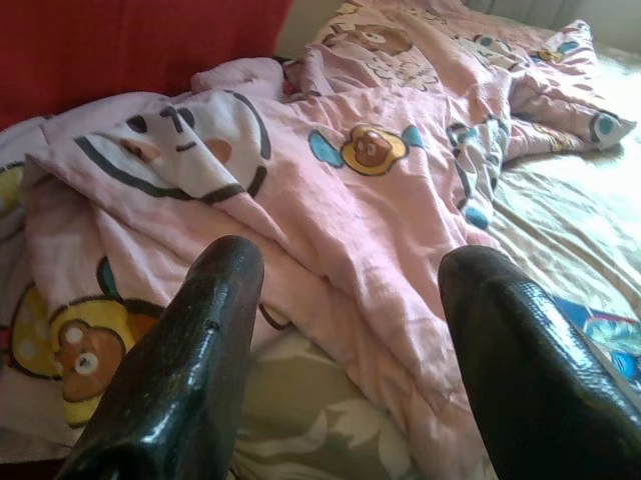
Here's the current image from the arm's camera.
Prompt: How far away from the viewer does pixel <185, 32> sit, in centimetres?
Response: 45.8 cm

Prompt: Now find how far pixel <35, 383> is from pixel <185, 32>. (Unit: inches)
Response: 15.1 in

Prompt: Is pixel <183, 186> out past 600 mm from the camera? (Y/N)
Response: N

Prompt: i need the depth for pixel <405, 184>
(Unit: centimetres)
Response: 39.2 cm

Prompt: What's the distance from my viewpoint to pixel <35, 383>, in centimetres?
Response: 27.3 cm

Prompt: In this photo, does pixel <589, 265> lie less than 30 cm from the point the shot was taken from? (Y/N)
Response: N

